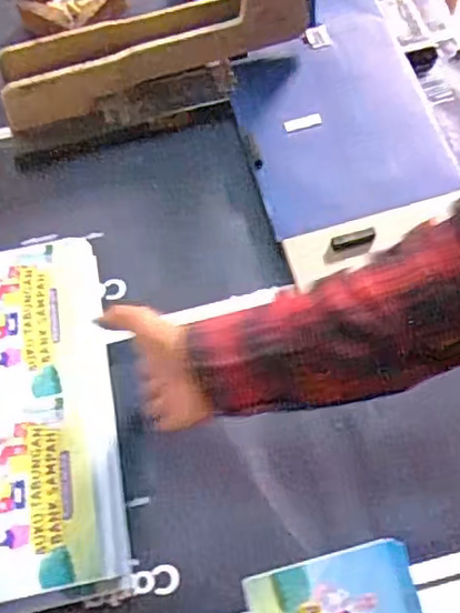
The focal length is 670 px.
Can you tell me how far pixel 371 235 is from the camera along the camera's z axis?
665 millimetres

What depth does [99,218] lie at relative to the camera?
0.743 metres

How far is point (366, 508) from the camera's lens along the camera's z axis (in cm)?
61.8

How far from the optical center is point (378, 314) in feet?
1.456

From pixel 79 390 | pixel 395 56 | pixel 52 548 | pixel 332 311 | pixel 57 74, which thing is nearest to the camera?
pixel 332 311

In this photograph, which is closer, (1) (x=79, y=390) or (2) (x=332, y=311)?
(2) (x=332, y=311)

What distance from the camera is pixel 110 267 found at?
714 millimetres

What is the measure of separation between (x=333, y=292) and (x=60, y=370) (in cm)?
27.9

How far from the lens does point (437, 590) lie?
22.40 inches

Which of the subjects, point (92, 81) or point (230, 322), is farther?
point (92, 81)

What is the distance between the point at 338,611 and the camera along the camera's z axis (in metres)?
0.448

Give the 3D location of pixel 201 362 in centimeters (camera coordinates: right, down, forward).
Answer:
(-2.0, 3.9, 47.8)

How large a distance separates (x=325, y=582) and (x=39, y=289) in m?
0.366

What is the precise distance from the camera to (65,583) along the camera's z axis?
21.27 inches

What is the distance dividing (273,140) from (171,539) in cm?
41.9

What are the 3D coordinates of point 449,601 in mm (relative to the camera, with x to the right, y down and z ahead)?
(184, 247, 566)

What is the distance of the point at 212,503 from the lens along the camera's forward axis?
62.5cm

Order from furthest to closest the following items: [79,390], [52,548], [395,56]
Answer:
1. [395,56]
2. [79,390]
3. [52,548]

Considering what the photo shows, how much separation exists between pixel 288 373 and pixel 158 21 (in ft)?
1.472

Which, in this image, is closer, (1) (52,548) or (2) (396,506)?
(1) (52,548)

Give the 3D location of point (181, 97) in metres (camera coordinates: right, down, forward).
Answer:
(-0.055, -0.238, 0.751)

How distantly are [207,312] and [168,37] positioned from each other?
0.299 meters

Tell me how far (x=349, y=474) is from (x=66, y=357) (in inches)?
11.25
